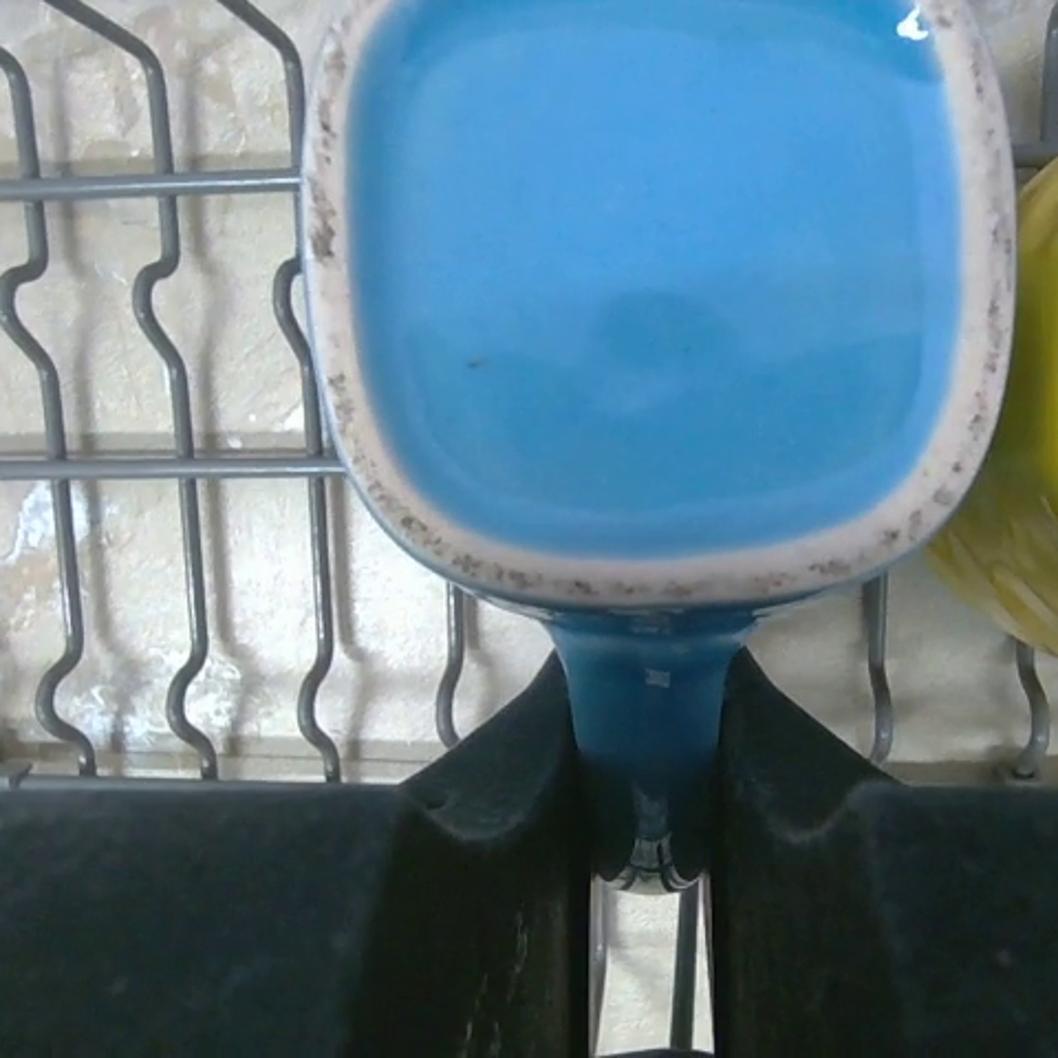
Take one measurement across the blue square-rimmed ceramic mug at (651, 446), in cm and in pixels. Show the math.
Physical span ≈ 6.2 cm
Endpoints: (336, 446), (986, 446)
Span in pixels = 986 - 336 = 650 px
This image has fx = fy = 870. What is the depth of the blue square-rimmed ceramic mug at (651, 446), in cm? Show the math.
Distance = focal length * physical span / span in pixels = 870 * 6.2 / 650 = 8.3 cm
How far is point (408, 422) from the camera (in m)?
0.082
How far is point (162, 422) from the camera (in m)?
0.184
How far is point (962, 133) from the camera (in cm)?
8.1
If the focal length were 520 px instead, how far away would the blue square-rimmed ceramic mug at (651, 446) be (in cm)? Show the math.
Distance = focal length * physical span / span in pixels = 520 * 6.2 / 650 = 5.0 cm
